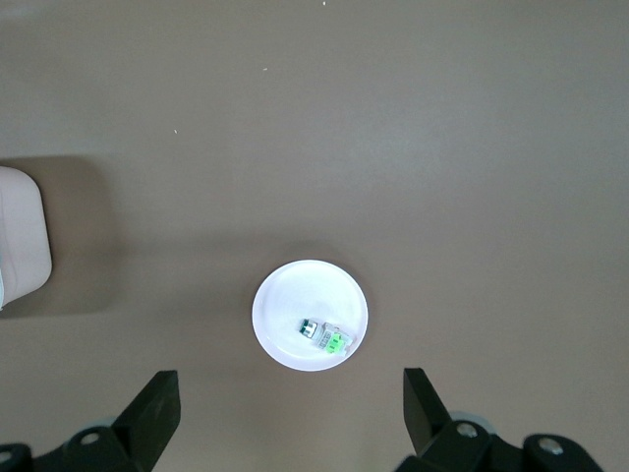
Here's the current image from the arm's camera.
Question: How far away does the spot at pixel (x=228, y=165) sit from the point where this was shot?
[A] 37 cm
[B] 59 cm
Answer: [B]

Question: From the camera, how far is the spot at pixel (x=608, y=318)?
[A] 61 cm
[B] 124 cm
Answer: [A]

Question: Where along the depth axis is the spot at pixel (x=141, y=301), counting from the camera?
[A] 13 cm
[B] 136 cm
[C] 62 cm
[D] 29 cm
Answer: [C]

Question: Check which of the spot at pixel (x=551, y=44) and the spot at pixel (x=422, y=398) is farther from the camera.
[A] the spot at pixel (x=551, y=44)
[B] the spot at pixel (x=422, y=398)
Answer: [A]

